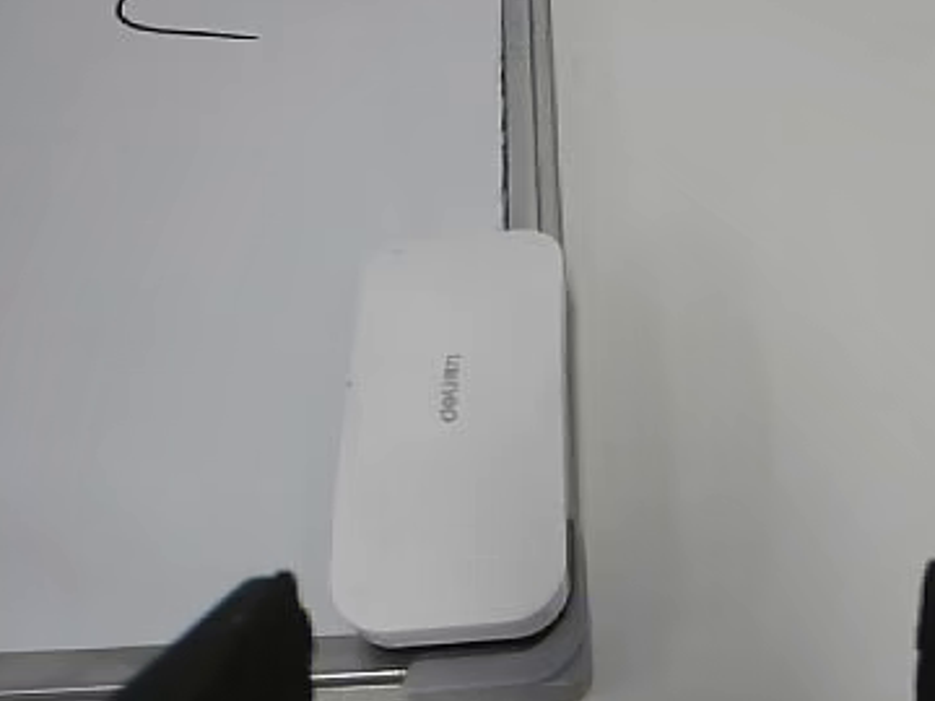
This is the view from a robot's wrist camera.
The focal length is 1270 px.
In camera coordinates, the eraser near column 453, row 440 has a depth of 33.0 cm.
Relative to the gripper, the eraser near column 453, row 440 is on the left.
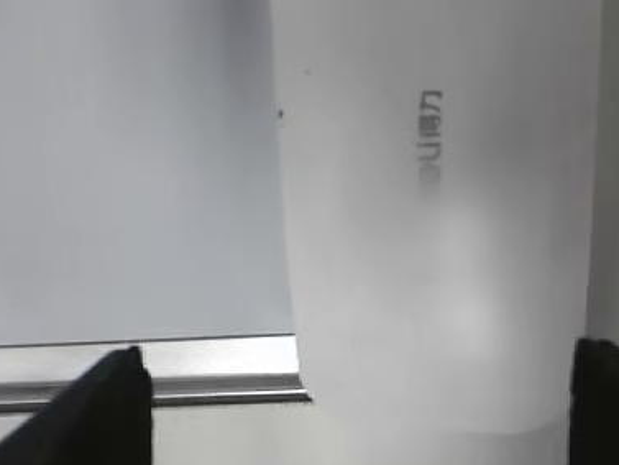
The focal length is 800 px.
In camera coordinates, the eraser near column 435, row 161 has a depth of 15.6 cm.
Relative to the gripper, the eraser near column 435, row 161 is on the right.
